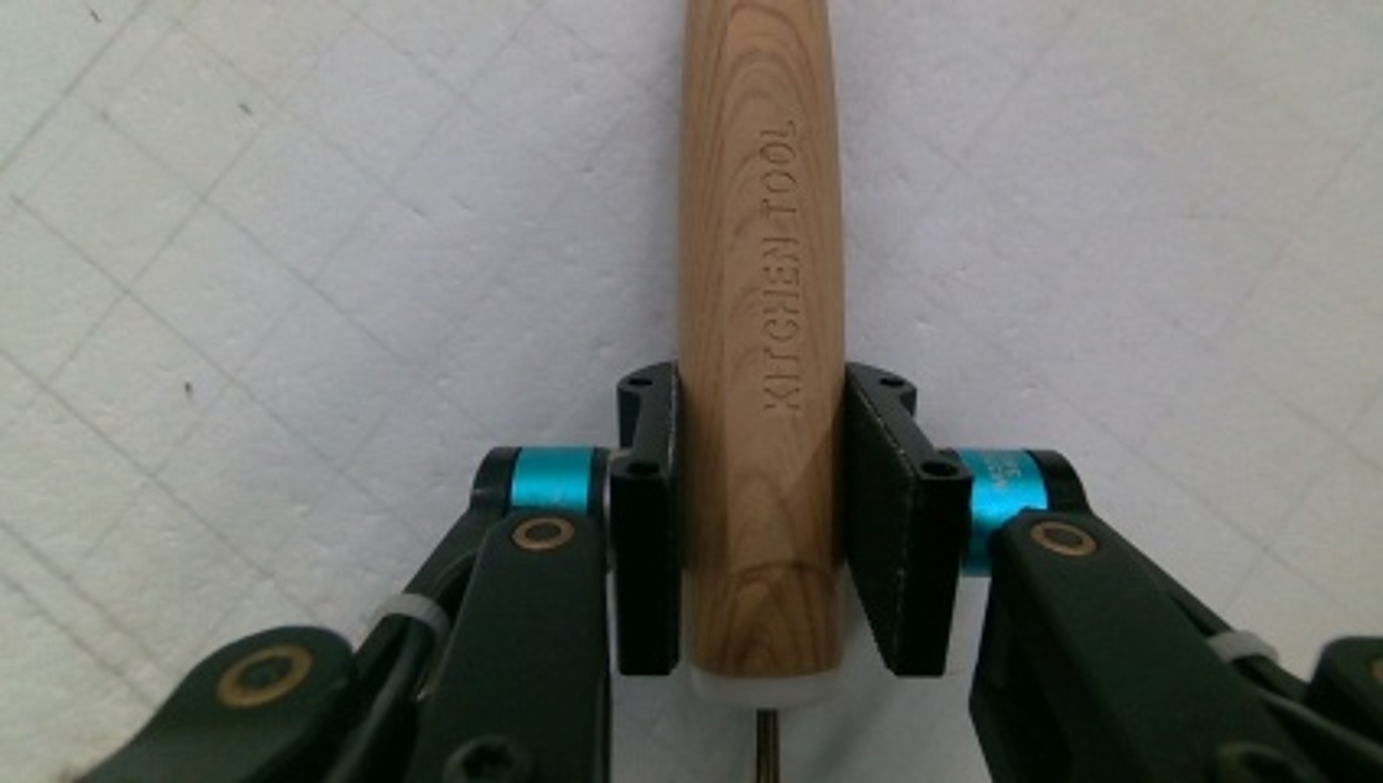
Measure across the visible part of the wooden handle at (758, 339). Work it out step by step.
Actual span ≈ 1.9 cm
Edge pixels: (680, 339), (843, 339)
Span in the image = 843 - 680 = 163 px
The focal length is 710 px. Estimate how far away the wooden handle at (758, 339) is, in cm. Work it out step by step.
Distance from the camera = focal length * actual span / span in the image = 710 * 1.9 / 163 = 8.3 cm
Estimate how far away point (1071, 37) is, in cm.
11.5
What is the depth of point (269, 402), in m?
0.11
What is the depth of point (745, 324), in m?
0.08
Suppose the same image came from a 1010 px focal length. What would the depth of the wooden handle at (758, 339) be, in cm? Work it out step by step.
Distance from the camera = focal length * actual span / span in the image = 1010 * 1.9 / 163 = 11.8 cm
